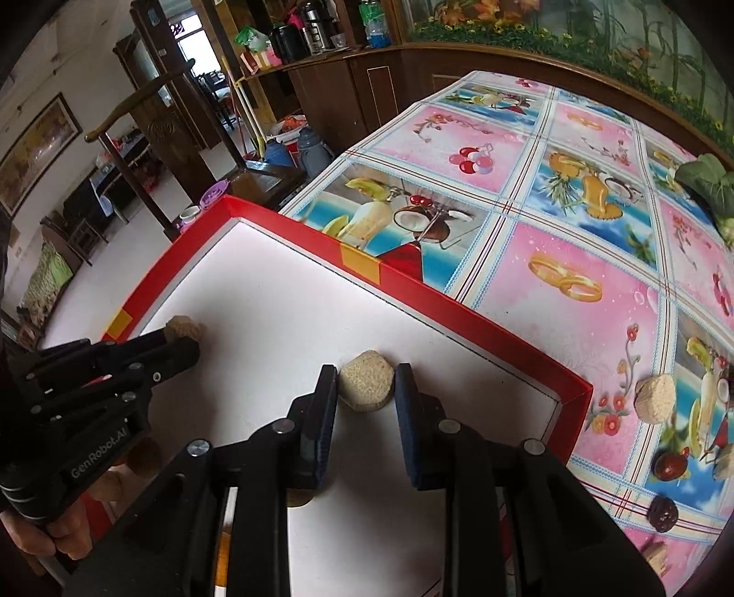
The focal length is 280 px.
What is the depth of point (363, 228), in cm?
19.2
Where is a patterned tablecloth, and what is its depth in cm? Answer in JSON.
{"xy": [573, 230], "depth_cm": 15.9}
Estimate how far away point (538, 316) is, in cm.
13.6
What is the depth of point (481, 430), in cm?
11.0
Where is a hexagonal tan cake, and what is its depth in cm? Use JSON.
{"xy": [367, 386], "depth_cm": 11.6}
